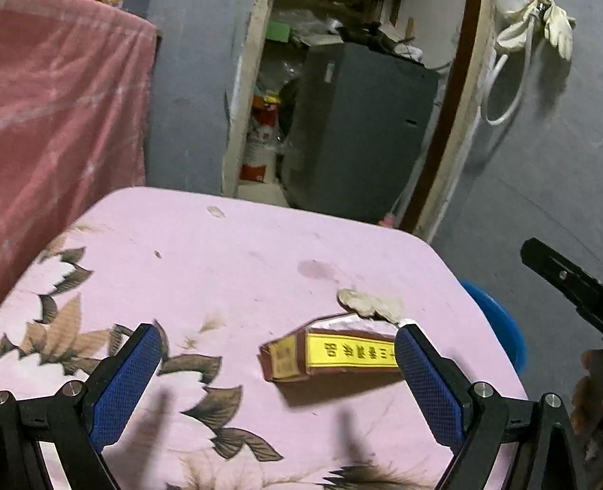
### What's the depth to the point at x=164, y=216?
It's 29.0 centimetres away.

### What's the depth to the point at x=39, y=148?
It's 18.9 centimetres away.

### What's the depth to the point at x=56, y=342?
It's 12.9 centimetres away.

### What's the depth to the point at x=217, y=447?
It's 11.8 centimetres away.

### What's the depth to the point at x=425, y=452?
It's 13.5 centimetres away.

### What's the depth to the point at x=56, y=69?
It's 17.8 centimetres away.

